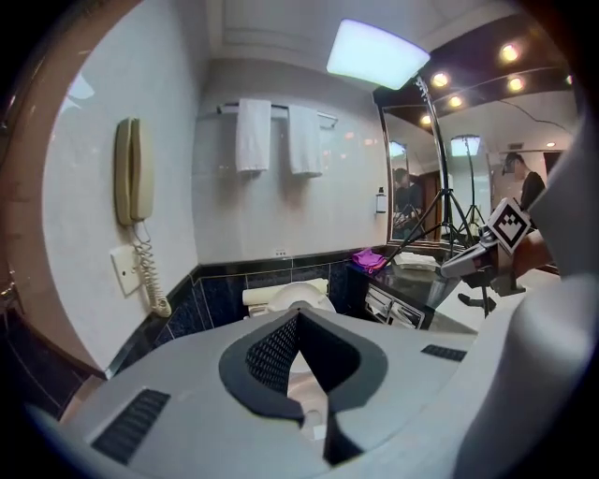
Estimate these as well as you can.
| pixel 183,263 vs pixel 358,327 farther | pixel 183,263 |
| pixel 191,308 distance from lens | 45 cm |
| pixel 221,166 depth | 55 cm |
